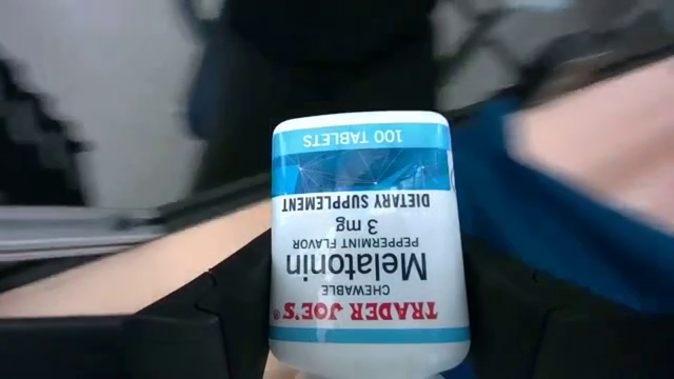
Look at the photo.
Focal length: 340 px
Measured from the camera, the spot at pixel (209, 300) is 62 millimeters away.
Relative to the camera, the spot at pixel (209, 243) is deeper than the spot at pixel (324, 242) by 139 millimeters.
The distance from the camera to the spot at pixel (251, 276) is 73 millimeters.
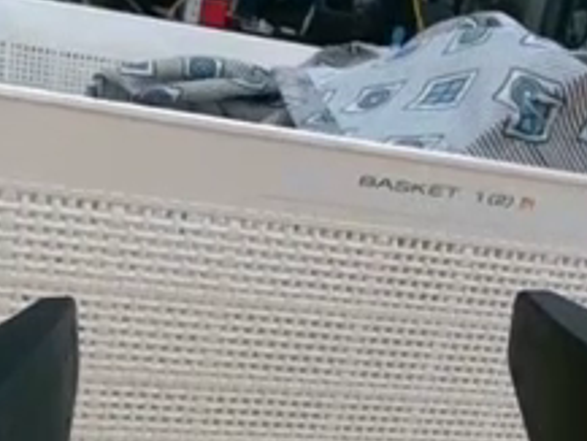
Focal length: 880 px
Measured from the camera, the spot at pixel (380, 228) is 242 millimeters away.
Relative to the camera, the spot at pixel (55, 39) is deeper than the spot at pixel (485, 323) by 208 millimeters.
The distance from the camera to the spot at pixel (377, 231) is 242 millimeters.
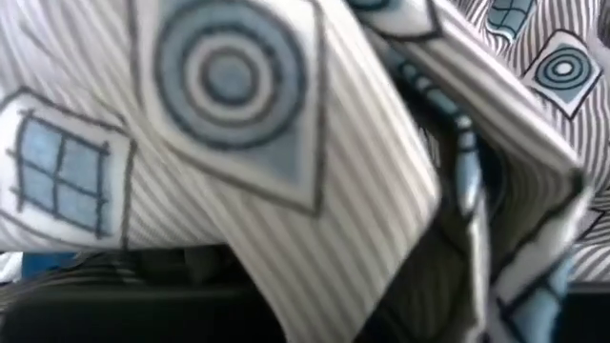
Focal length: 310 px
Measured from the camera, the spot at pixel (193, 319) is 36 millimeters away.
The distance from the camera to the spot at pixel (80, 317) is 36 millimeters.
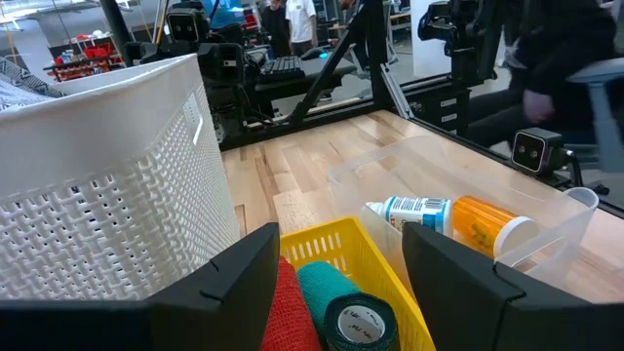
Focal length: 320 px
Measured from the camera, the spot at pixel (364, 74) is 836 millimeters away.
The distance from the camera to the spot at pixel (505, 331) is 57 millimeters.
